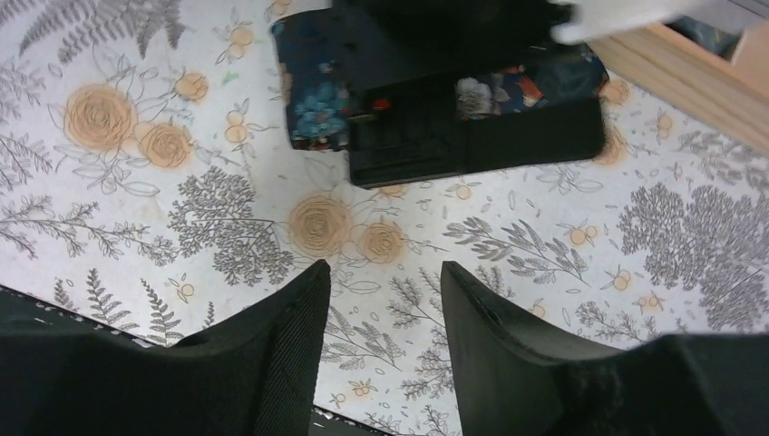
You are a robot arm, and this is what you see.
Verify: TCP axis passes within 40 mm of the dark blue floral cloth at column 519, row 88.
No
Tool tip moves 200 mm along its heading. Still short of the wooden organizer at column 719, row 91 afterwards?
No
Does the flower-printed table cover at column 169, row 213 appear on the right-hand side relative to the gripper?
No
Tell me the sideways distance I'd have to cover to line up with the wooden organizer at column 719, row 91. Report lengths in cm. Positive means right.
21.2
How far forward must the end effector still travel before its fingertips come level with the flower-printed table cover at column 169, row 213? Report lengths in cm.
7.7
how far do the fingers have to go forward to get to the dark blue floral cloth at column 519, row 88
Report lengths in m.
0.143
